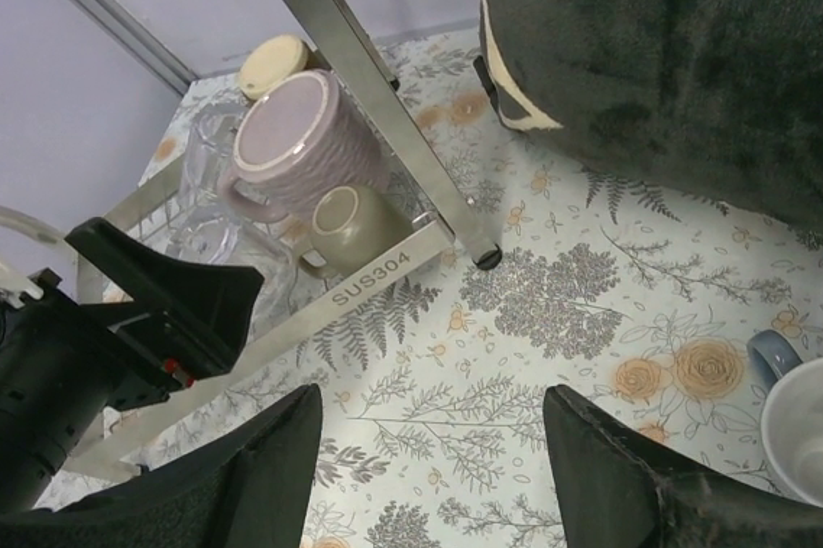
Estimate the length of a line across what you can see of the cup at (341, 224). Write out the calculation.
Physical span ≈ 5.6 cm
Edge pixels: (324, 199), (367, 262)
Span in the image = √((367 - 324)² + (262 - 199)²) = 76 px
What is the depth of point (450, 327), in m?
0.439
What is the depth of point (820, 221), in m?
0.264
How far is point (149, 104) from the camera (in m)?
0.810
